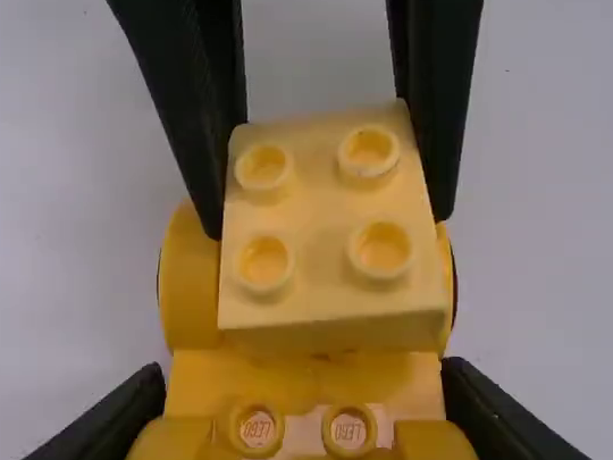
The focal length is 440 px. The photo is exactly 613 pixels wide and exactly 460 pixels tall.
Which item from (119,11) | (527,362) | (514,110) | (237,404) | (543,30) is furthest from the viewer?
(543,30)

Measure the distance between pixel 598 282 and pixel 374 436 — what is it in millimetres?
79

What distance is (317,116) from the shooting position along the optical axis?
7.9cm

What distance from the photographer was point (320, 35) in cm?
16.5

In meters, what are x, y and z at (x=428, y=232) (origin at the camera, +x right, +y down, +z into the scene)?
(0.018, 0.000, 0.067)

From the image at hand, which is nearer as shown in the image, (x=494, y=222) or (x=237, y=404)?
(x=237, y=404)

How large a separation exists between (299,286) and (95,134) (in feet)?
0.36

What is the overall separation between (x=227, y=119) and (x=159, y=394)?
5.6 cm

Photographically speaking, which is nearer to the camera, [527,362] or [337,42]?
[527,362]

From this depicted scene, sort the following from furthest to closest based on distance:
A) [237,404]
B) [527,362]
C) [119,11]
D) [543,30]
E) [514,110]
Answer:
1. [543,30]
2. [514,110]
3. [527,362]
4. [237,404]
5. [119,11]

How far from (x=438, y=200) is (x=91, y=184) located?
0.342 ft

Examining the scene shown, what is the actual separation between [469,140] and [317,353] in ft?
0.29

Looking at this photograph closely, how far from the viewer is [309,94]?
150mm

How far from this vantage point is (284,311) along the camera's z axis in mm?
65

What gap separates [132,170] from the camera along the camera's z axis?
135 millimetres

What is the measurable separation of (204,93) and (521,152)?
0.355 ft

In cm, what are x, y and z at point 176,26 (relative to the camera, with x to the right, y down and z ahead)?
(-1.8, -2.8, 6.1)

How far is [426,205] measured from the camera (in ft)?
0.23

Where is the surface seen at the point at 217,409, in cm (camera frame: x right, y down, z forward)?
(-1.7, 3.4, 8.3)

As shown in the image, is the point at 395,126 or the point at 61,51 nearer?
the point at 395,126

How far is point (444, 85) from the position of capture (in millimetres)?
64

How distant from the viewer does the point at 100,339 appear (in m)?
0.11

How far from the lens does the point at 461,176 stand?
0.435ft
